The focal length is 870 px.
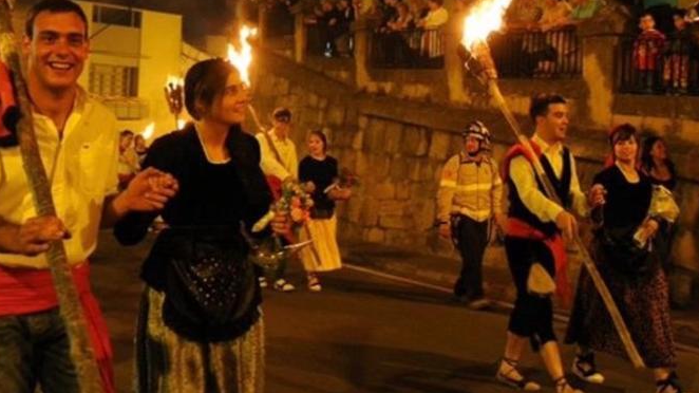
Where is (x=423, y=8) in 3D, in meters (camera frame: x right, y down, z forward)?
(1.36, -3.42, 15.60)

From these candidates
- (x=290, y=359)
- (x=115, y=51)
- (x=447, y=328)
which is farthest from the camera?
(x=115, y=51)

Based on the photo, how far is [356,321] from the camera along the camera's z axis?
8.56m

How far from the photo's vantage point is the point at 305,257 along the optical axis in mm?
10414

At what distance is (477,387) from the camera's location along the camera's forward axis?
627 centimetres

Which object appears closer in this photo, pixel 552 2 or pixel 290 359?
pixel 290 359

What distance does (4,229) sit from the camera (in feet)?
9.73

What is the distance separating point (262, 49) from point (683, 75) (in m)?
11.7

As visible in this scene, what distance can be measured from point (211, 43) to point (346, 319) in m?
36.9

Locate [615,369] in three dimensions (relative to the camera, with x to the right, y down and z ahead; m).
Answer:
(2.10, 1.36, 6.78)

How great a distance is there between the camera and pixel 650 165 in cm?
826

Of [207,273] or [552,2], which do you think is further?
[552,2]

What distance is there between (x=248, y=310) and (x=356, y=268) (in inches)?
350

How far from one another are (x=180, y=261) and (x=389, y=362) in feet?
12.3

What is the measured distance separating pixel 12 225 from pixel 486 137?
6553mm

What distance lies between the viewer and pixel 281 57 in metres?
19.4

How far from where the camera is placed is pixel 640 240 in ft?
19.5

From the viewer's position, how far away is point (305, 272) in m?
11.4

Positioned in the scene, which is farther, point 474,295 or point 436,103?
point 436,103

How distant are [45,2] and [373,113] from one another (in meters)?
12.5

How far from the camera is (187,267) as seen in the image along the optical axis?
11.5ft

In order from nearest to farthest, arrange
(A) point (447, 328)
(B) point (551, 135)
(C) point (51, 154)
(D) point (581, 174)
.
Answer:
(C) point (51, 154)
(B) point (551, 135)
(A) point (447, 328)
(D) point (581, 174)

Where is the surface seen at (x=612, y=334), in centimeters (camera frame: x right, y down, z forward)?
(189, 99, 614)
